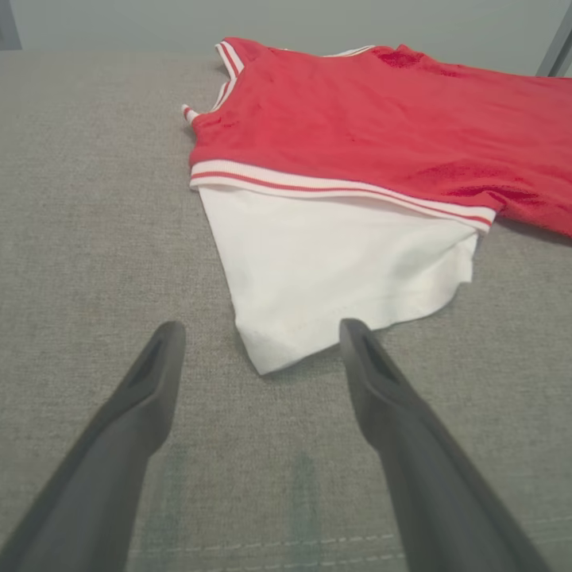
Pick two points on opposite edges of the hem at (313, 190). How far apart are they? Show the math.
True size ≈ 16.0 cm
Endpoints: (192, 172), (494, 217)
Size in the image = √((494 − 192)² + (217 − 172)²) = 305 px
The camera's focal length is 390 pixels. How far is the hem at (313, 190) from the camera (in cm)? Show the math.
Distance = focal length × true size / size in the image = 390 × 16.0 / 305 = 20.5 cm
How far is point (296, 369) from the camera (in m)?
0.157
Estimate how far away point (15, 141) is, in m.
0.233
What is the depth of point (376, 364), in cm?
8.8
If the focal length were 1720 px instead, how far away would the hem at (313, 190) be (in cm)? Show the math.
Distance = focal length × true size / size in the image = 1720 × 16.0 / 305 = 90.2 cm
